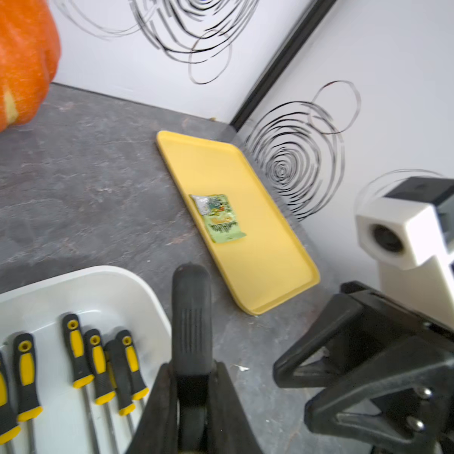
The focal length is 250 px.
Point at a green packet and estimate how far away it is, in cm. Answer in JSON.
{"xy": [214, 209], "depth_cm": 47.5}
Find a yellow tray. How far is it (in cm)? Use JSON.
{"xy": [265, 263], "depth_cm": 47.9}
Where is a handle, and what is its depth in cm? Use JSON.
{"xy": [23, 344], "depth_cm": 21.6}
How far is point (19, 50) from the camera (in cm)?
25.9
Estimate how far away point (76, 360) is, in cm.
22.8
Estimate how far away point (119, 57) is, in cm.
50.7
